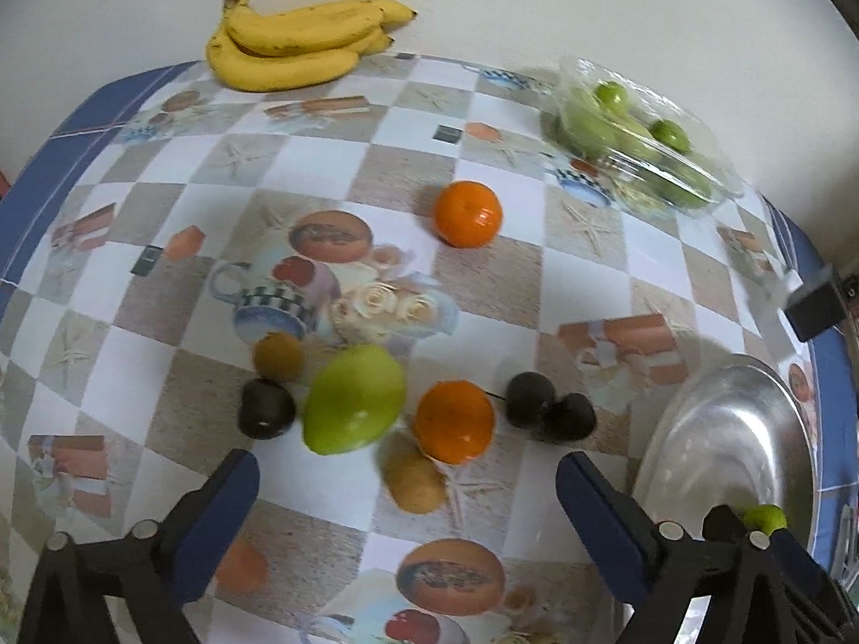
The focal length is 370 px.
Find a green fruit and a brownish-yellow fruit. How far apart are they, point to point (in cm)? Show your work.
Green fruit: at (356, 398), depth ≈ 14.7 cm
Brownish-yellow fruit: at (415, 484), depth ≈ 14.9 cm
Difference in the image plane ≈ 4.5 cm
Depth difference = 14.9 - 14.7 = 0.2 cm
Distance = sqrt(difference in the image plane^2 + depth difference^2) = sqrt(4.5^2 + 0.2^2) = 4.5 cm
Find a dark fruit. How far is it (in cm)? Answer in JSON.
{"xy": [267, 406], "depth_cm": 15.6}
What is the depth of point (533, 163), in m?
0.249
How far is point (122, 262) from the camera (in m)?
0.206
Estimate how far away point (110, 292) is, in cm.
19.7
